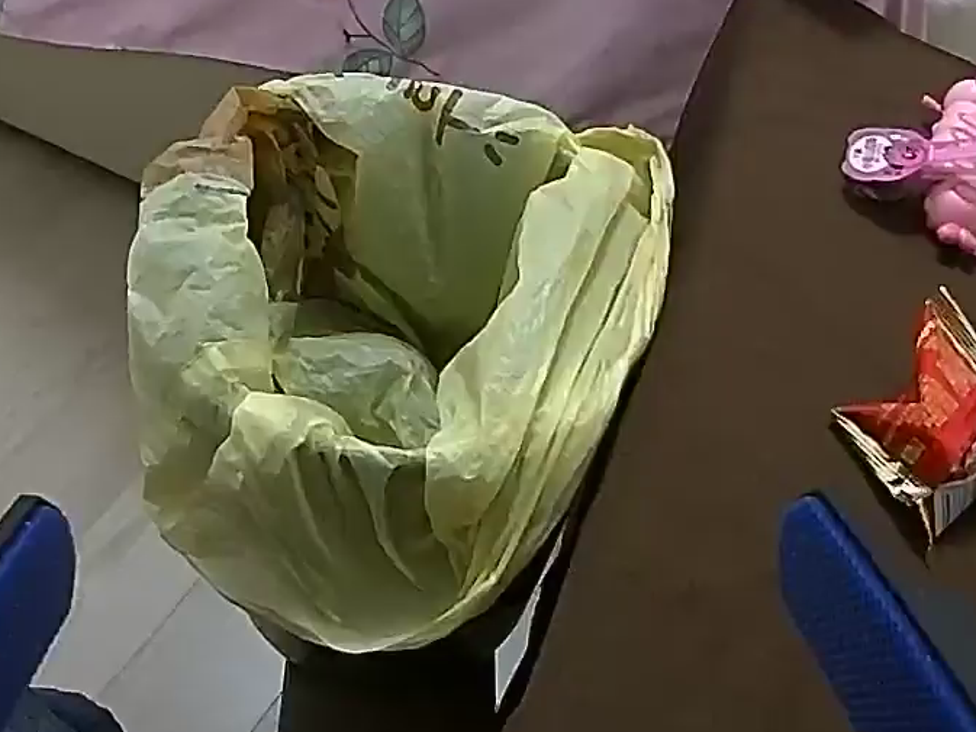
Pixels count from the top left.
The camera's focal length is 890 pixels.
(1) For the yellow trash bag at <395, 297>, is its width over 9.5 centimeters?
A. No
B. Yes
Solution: B
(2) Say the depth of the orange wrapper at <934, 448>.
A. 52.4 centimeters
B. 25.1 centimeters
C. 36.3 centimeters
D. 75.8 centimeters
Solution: B
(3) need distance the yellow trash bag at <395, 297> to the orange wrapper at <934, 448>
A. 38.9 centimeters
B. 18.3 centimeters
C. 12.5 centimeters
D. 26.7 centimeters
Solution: D
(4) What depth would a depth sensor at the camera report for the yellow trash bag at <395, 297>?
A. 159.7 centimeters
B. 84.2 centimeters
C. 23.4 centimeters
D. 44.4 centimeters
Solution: D
